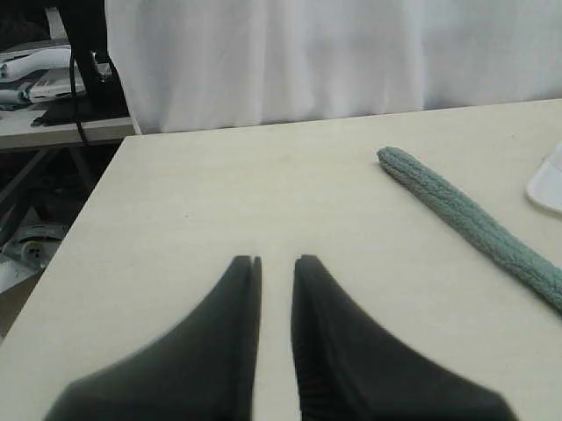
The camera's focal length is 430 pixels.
(1) which one closer to camera, the spot at pixel 35,214 or the spot at pixel 526,173?
A. the spot at pixel 526,173
B. the spot at pixel 35,214
Solution: A
(2) Give an estimate of the distance between the spot at pixel 136,273 and the spot at pixel 437,103.
A. 24.0 cm
B. 52.5 cm
C. 114.8 cm
Solution: B
(3) For this image, is the camera closer to the spot at pixel 136,273 or not, when compared with the spot at pixel 270,349?
A. Yes
B. No
Solution: B
(4) At what distance from the camera does the spot at pixel 471,213 appear?
A. 41.6 cm
B. 28.0 cm
C. 91.8 cm
D. 61.8 cm
Solution: A
(5) Tell me how far into the scene the spot at pixel 437,103 sits, measured from the camera.
A. 69.3 cm
B. 30.1 cm
C. 45.6 cm
D. 19.8 cm
Solution: A
(6) depth from camera for the spot at pixel 274,117
A. 67.9 cm
B. 45.5 cm
Solution: A
